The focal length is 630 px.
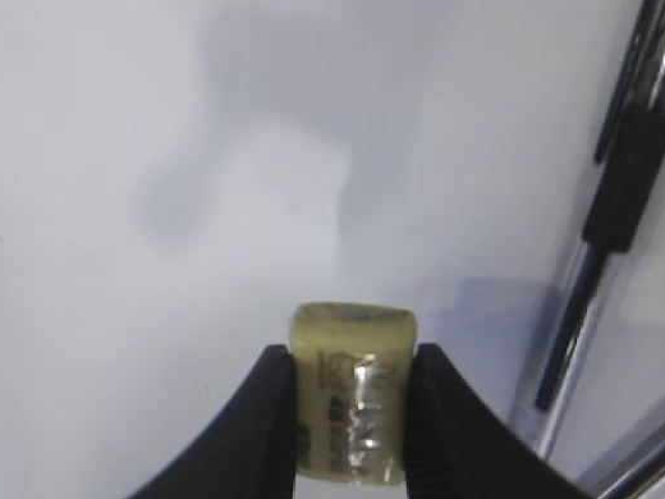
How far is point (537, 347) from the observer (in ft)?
0.509

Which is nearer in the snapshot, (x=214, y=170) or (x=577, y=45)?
(x=577, y=45)

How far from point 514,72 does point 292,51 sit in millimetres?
50

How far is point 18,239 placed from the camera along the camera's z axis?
17.6cm

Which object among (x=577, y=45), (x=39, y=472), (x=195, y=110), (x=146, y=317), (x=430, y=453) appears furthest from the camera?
(x=39, y=472)

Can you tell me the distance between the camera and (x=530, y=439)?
0.164 meters

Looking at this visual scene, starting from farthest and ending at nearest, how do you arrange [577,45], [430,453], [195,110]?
[195,110]
[577,45]
[430,453]

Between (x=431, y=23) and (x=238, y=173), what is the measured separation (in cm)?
5.8

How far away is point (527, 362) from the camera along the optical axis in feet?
0.515

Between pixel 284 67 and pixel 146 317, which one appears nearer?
pixel 284 67

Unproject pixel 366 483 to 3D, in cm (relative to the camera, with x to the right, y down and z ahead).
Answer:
(0.6, 4.2, 11.4)

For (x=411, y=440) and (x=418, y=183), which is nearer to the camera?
(x=411, y=440)

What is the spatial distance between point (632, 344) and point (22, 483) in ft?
0.614

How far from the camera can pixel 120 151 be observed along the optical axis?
0.160 meters

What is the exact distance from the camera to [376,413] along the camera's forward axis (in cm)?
10.9

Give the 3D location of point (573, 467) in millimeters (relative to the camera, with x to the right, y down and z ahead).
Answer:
(63, 57, 164)

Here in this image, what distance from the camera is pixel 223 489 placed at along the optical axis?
0.073 metres

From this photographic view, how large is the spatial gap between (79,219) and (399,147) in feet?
0.288

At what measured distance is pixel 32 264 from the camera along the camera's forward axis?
17.8 centimetres

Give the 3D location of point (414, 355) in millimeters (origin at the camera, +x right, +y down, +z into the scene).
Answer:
(14, 18, 110)

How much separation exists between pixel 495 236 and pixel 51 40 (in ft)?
0.382

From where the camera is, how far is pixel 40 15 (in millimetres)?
152

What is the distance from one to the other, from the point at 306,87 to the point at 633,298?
0.298 feet
